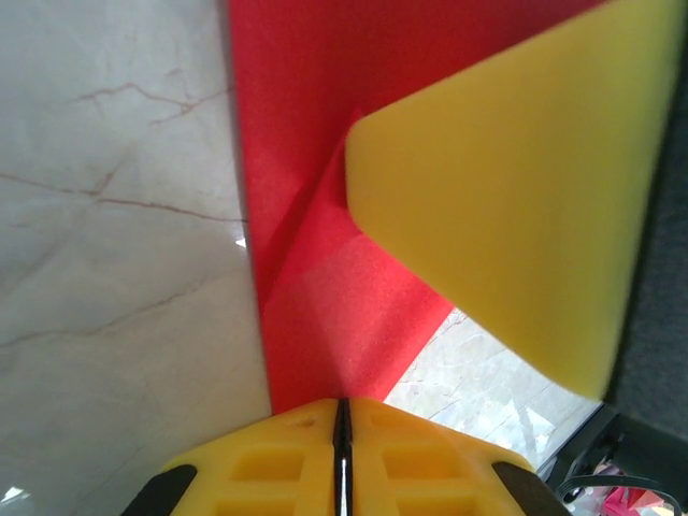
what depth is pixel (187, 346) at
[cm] 6.2 cm, roughly.
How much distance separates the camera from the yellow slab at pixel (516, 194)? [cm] The depth is 3.8 cm.
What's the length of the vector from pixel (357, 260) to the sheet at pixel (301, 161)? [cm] That's roughly 2.2 cm.
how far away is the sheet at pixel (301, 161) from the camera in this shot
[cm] 6.1 cm or so.
